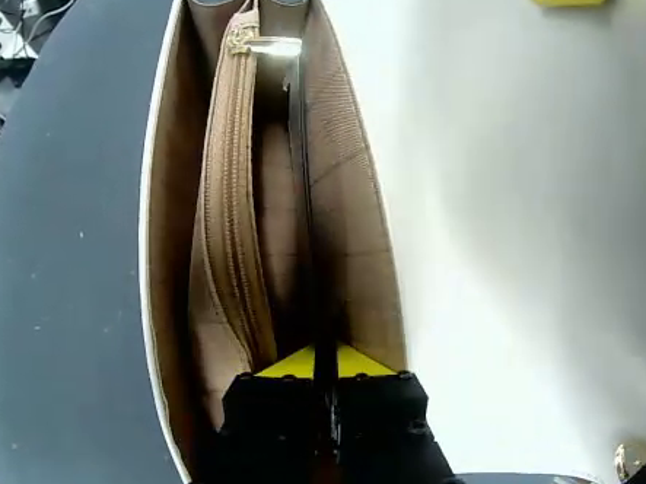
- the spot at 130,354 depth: 16.6 cm
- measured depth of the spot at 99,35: 17.6 cm
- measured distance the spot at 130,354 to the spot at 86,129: 16.8 cm
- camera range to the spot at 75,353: 15.7 cm
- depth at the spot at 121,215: 17.3 cm
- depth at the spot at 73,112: 16.9 cm
